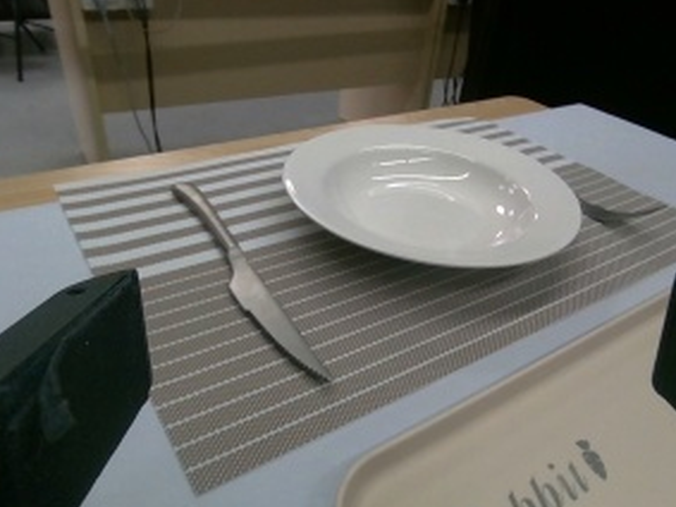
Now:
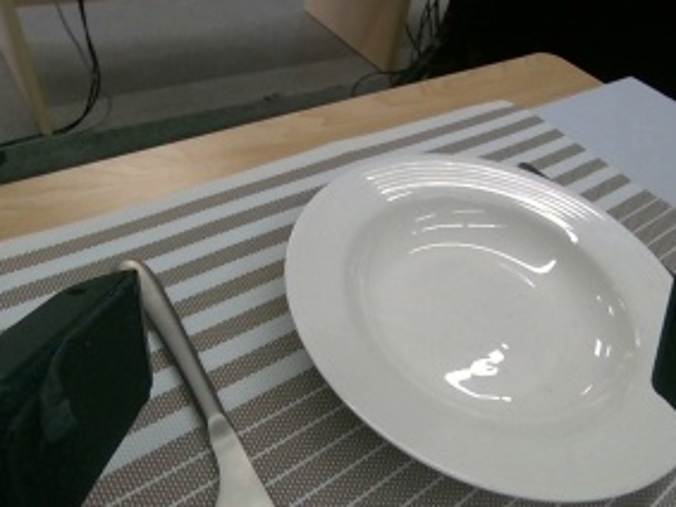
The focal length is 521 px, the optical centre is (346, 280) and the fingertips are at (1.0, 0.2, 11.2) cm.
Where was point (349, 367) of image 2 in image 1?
[330, 218]
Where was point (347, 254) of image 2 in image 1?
[326, 174]
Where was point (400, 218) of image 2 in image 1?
[362, 160]
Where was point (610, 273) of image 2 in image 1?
[506, 173]
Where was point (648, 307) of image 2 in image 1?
[537, 185]
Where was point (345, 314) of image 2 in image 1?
[320, 196]
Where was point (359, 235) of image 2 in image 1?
[333, 167]
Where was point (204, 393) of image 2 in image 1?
[228, 242]
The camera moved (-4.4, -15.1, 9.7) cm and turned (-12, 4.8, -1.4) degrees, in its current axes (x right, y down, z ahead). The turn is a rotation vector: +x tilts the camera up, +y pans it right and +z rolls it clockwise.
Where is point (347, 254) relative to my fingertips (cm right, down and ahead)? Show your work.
In image 1: (326, 174)
Lens distortion: small
Corrected for the turn = (326, 174) rotated by (12, -4.8, 1.4) degrees = (283, 51)
Disparity in y = 51 − 254 = -203 px
Pixels from centre = 51 − 280 = -229 px
Depth = (focal length × move down − pixels from centre × move ahead) / disparity = (521 × (-15.1) − (-229) × 9.7) / (-203) = (-7867.1 − (-2221.3)) / (-203) = -5645.8 / (-203) = 27.8 cm
Right of the camera = (x − centre x) × depth / focal length = (347 − 346) × 27.8 / 521 = 0.1 cm
Down from the camera = (y − centre y) × depth / focal length = (254 − 280) × 27.8 / 521 = -1.4 cm
Offset = (right, down, depth) − fingertips = (0.1, -1.4, 27.8) − (1.0, 0.2, 11.2) = (-0.9, -1.6, 16.6) cm
Between the fingers? no
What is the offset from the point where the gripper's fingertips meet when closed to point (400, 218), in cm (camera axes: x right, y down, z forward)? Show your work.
In image 1: (362, 160)
Lens distortion: small
Corrected for the turn = (362, 160) rotated by (12, -4.8, 1.4) degrees = (322, 37)
Disparity in y = 37 − 218 = -181 px
Pixels from centre = 37 − 280 = -243 px
Depth = (focal length × move down − pixels from centre × move ahead) / disparity = (521 × (-15.1) − (-243) × 9.7) / (-181) = (-7867.1 − (-2357.1)) / (-181) = -5510 / (-181) = 30.4 cm
Right of the camera = (x − centre x) × depth / focal length = (400 − 346) × 30.4 / 521 = 3.2 cm
Down from the camera = (y − centre y) × depth / focal length = (218 − 280) × 30.4 / 521 = -3.6 cm
Offset = (right, down, depth) − fingertips = (3.2, -3.6, 30.4) − (1.0, 0.2, 11.2) = (2.2, -3.8, 19.2) cm
Between the fingers? no
